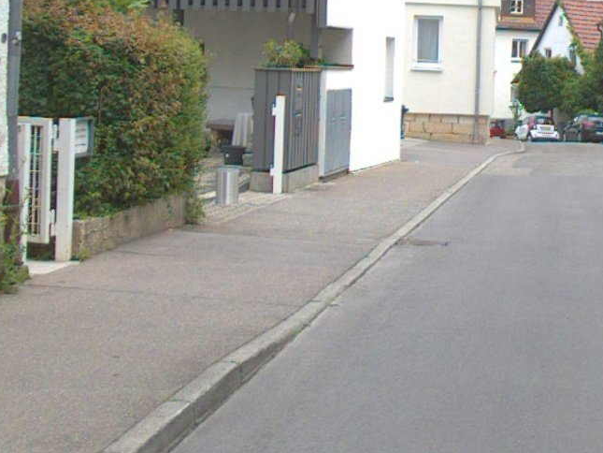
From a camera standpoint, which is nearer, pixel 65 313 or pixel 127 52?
pixel 65 313

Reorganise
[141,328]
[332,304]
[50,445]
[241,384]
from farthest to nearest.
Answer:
[332,304]
[141,328]
[241,384]
[50,445]

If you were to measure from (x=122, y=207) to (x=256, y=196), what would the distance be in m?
6.84

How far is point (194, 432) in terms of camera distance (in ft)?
22.7

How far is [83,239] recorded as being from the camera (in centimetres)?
1249

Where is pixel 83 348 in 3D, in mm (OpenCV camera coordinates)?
(-1129, 599, 8302)

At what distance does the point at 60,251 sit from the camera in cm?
1244

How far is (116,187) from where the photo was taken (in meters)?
13.2

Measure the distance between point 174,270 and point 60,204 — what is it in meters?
1.11

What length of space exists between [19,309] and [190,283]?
2111 millimetres

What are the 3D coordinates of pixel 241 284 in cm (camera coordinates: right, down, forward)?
(-43, 41, 1156)

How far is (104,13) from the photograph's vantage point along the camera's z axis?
13593mm

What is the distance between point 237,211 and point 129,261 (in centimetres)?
539

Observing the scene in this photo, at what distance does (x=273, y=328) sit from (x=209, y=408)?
8.08ft

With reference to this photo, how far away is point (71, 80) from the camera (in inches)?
514

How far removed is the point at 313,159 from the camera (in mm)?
22226

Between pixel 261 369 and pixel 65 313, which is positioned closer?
pixel 261 369

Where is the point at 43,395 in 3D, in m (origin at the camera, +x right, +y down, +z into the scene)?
(-1.14, 0.71, 7.11)

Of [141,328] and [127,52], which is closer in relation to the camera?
[141,328]

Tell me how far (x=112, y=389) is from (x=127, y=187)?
6168 mm

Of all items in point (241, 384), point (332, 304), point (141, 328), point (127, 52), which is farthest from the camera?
point (127, 52)

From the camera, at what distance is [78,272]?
38.9 feet

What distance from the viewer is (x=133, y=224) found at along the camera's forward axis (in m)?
13.7
